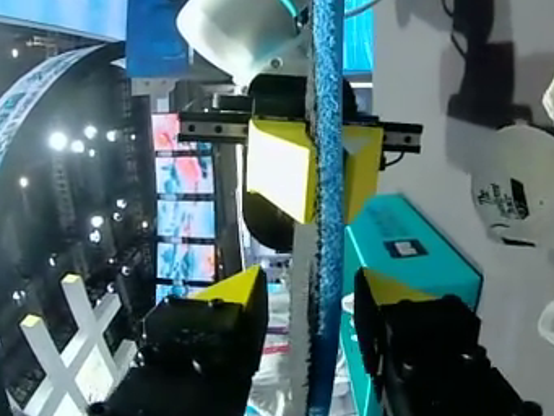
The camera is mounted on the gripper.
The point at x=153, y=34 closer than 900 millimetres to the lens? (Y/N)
N

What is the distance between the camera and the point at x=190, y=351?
approximately 8 centimetres

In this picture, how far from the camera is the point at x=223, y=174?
approximately 628 centimetres

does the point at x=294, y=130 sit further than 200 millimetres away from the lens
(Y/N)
N

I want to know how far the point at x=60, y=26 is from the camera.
approximately 364 centimetres

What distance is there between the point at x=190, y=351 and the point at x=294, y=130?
approximately 7 centimetres

